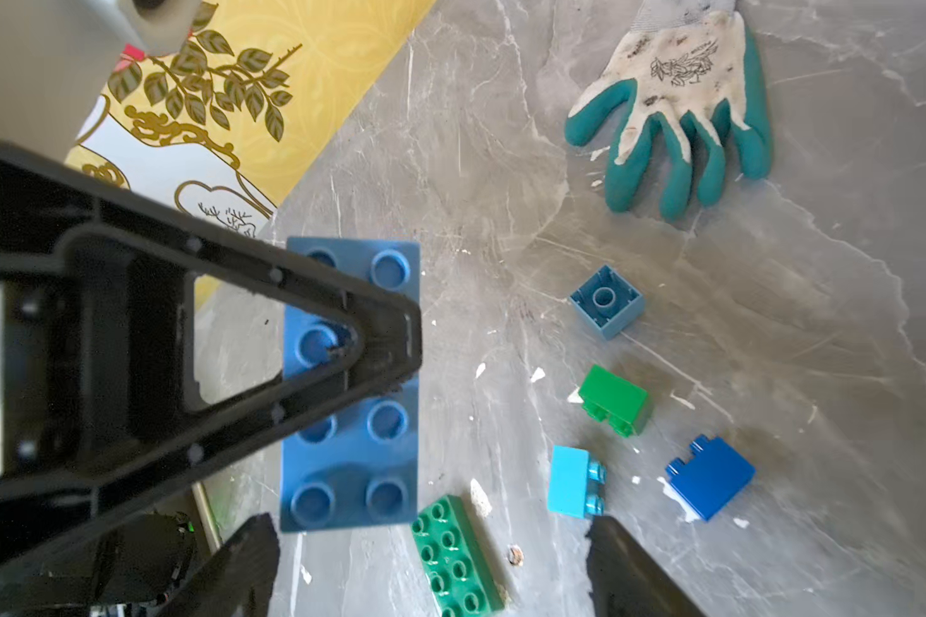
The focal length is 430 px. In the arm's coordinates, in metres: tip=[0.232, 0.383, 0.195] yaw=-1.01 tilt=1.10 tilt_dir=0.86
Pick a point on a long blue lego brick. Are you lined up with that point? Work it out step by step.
Long blue lego brick: at (350, 460)
Going straight down, the gripper lands at: (595, 566)
Offset right in the picture ≈ -0.018 m
Offset up in the picture ≈ 0.016 m
Picture right, in the arm's axes = (cos(yaw), sin(yaw)) = (cos(-1.01), sin(-1.01)) = (0.532, -0.847)
Picture up, in the arm's axes = (-sin(yaw), cos(yaw)) = (0.847, 0.532)
Move = offset right × picture right + offset up × picture up = -0.018 × (0.532, -0.847) + 0.016 × (0.847, 0.532) = (0.004, 0.024) m
Goal = tip + move = (0.232, 0.383) + (0.004, 0.024) = (0.236, 0.407) m
Distance to move = √(0.004² + 0.024²) = 0.024 m
Lined up (within 0.02 m)? 0.024 ≥ 0.02, so no
